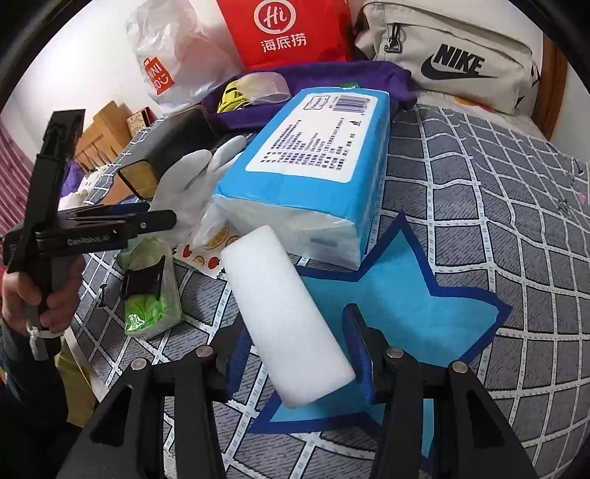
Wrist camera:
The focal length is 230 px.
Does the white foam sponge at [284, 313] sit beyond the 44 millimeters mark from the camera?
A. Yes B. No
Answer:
A
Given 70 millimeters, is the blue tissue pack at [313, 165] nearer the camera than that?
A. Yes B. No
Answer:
B
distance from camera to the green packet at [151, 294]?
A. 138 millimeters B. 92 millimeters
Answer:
A
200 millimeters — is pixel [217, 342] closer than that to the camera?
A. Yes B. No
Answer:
A
